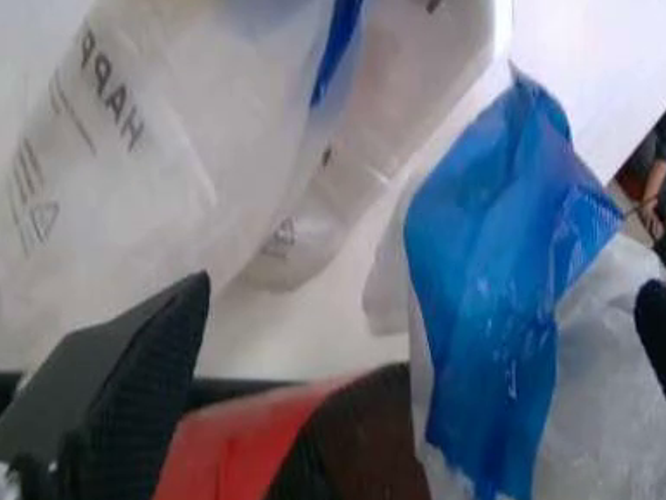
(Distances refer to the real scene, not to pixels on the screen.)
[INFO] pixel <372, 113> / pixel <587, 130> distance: 30.1 centimeters
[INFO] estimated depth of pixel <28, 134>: 34.7 centimeters
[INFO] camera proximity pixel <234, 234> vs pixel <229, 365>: pixel <234, 234>
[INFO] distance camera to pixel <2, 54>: 34.4 centimeters
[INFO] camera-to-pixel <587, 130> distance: 60.7 centimeters
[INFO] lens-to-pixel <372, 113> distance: 44.1 centimeters
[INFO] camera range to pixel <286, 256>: 49.9 centimeters
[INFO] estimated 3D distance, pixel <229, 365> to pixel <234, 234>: 32.4 centimeters
